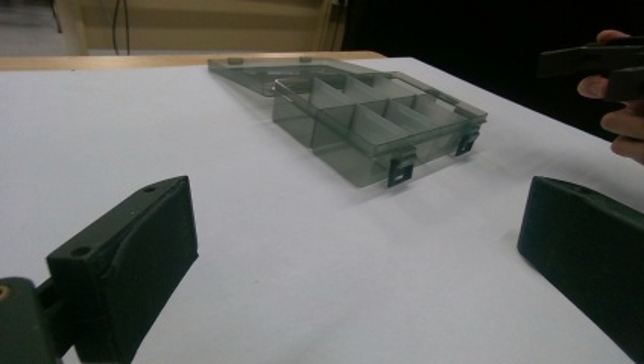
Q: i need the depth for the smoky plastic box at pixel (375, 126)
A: 28.6 centimetres
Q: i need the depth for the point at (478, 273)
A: 21.1 centimetres
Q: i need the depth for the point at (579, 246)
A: 7.5 centimetres
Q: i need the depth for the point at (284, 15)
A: 162.5 centimetres
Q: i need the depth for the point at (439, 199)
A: 27.3 centimetres
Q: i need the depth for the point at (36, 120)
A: 25.0 centimetres
